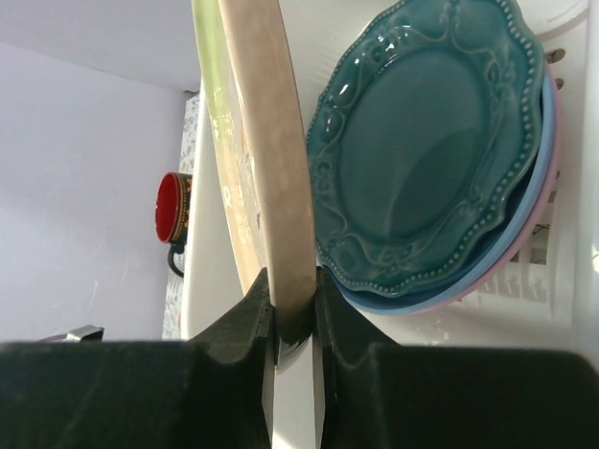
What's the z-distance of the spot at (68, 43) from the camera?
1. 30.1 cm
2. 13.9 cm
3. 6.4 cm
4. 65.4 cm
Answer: 4.
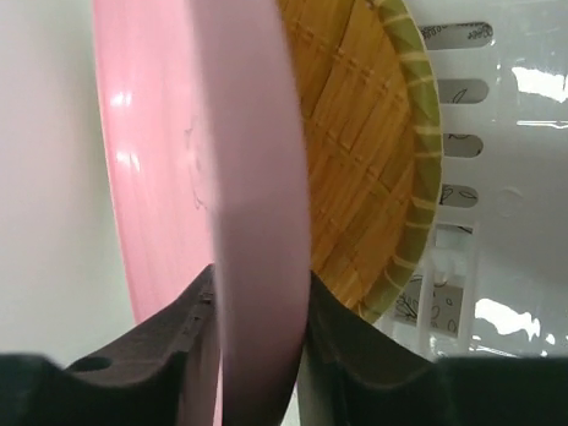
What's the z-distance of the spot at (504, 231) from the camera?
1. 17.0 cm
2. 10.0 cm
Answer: 1.
